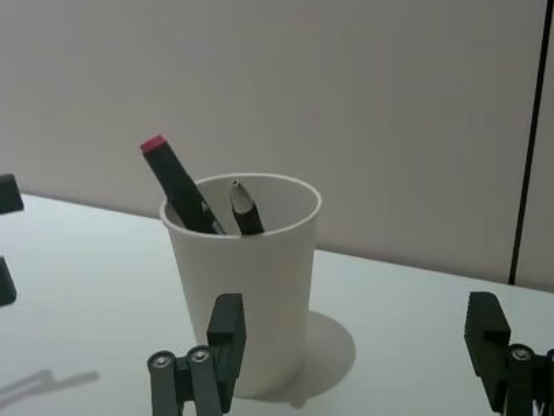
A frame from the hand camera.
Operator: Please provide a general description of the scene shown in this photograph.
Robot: A white cup holding two dark pen-like items, one of which has a red end, stands on a white surface. Dark gripper parts are visible near the edges of the image. A plain, pale panel with a dark vertical line on the right forms the background.
Operator: Calculate the distance from the red cap seen at (154, 145) to the white paper pen holder seen at (242, 276). (in meters)
Robot: ~0.086 m
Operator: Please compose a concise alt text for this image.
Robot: A white cup containing two dark writing implements on a white surface, with dark gripper parts in the foreground.
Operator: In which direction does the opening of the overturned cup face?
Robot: The cup is not overturned; it is standing upright with its opening facing up.
Operator: Depth estimate for the point at (405, 355), please. (in meters)
Robot: ~0.349 m
